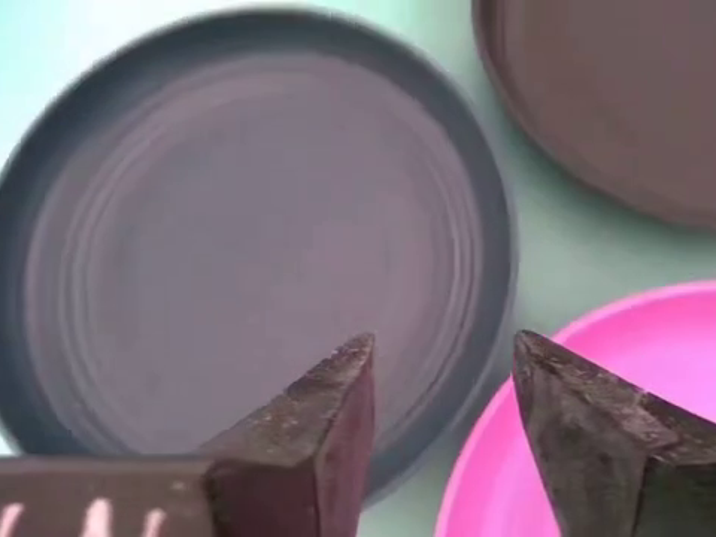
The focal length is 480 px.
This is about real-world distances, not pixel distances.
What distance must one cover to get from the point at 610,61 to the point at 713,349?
0.13m

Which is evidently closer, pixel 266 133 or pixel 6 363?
pixel 6 363

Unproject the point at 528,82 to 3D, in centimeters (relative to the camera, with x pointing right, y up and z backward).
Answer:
(7.3, 8.0, -20.0)

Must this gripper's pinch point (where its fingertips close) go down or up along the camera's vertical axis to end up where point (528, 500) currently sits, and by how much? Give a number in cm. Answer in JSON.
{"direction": "down", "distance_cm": 6.0}

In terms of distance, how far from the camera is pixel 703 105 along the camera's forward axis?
0.19 metres

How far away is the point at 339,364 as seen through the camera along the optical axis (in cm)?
8.6

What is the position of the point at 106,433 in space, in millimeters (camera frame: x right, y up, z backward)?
(-95, -63, -193)

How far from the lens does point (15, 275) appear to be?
0.20 metres

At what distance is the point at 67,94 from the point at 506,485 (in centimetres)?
22.5

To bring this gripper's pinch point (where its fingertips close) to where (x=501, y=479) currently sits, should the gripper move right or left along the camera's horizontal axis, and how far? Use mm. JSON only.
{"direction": "right", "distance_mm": 29}

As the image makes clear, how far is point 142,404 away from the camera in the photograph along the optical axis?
0.19 metres

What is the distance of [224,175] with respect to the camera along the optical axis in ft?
0.70

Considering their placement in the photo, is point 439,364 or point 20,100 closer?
point 439,364

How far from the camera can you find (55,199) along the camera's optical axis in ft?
0.71

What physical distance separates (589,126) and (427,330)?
10.8cm

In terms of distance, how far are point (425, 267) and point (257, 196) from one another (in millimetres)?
78

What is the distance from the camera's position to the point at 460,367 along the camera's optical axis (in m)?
0.18

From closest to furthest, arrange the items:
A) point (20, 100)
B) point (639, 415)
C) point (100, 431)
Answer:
1. point (639, 415)
2. point (100, 431)
3. point (20, 100)

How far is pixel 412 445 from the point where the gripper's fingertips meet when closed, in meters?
0.07

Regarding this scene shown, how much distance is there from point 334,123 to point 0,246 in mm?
139

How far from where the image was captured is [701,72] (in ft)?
0.63

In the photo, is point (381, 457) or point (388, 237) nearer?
point (381, 457)

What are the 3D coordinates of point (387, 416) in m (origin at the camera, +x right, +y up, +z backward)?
(0.011, -0.055, -0.178)

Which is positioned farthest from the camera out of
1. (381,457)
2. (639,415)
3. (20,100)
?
(20,100)

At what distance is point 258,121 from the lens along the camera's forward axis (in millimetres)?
219

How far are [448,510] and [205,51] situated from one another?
0.20m

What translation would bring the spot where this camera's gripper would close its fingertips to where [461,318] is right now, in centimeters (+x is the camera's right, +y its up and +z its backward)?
(1.9, 0.1, -7.5)
